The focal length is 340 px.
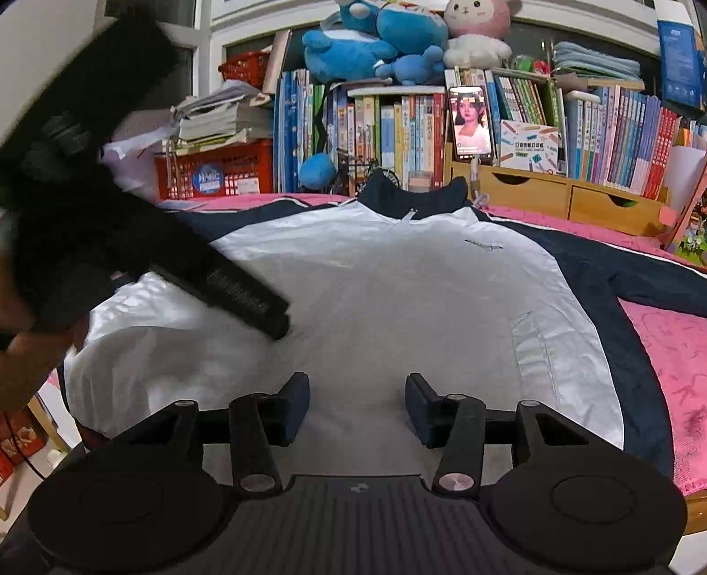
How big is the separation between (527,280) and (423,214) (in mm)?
281

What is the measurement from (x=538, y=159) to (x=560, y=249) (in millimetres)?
276

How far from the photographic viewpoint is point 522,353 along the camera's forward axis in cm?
17.7

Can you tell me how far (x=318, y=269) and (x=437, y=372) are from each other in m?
0.154

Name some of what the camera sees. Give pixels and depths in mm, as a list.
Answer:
- propped phone (471,123): 581 mm
- jacket (397,299): 243 mm
- bookshelf (397,128): 639 mm

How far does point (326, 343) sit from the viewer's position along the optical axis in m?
0.196

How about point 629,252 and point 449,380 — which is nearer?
point 449,380

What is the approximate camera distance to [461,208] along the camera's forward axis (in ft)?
1.608

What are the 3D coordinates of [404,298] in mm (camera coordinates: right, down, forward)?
(37, 8, 245)

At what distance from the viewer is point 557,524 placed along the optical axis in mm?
37

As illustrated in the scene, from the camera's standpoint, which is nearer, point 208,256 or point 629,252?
point 208,256

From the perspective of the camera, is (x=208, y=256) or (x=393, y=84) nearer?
(x=208, y=256)

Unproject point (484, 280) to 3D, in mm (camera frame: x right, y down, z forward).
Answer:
(109, -7, 269)

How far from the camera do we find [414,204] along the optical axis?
56.4 cm

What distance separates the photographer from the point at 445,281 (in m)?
0.269

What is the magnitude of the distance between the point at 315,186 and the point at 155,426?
0.632 m

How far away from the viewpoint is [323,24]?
0.601 meters

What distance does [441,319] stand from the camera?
21.7 cm
